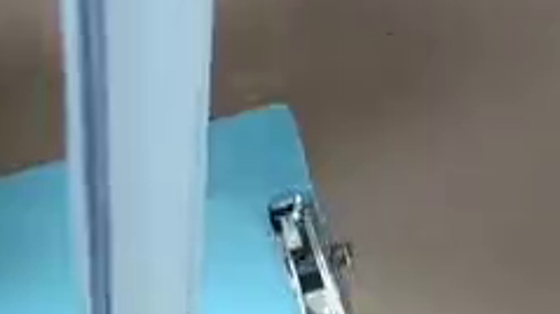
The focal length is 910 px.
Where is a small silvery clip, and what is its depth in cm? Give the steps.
Position in the image: (315, 258)
Endpoints: (289, 271), (351, 250)
Apparent span = sqrt((351 - 289)^2 + (271 - 250)^2) = 65 px
Physical span ≈ 4.2 cm
Depth = focal length * physical span / apparent span = 910 * 4.2 / 65 = 58.8 cm
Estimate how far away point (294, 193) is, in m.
0.56
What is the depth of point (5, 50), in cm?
54.2
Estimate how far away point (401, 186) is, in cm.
56.0
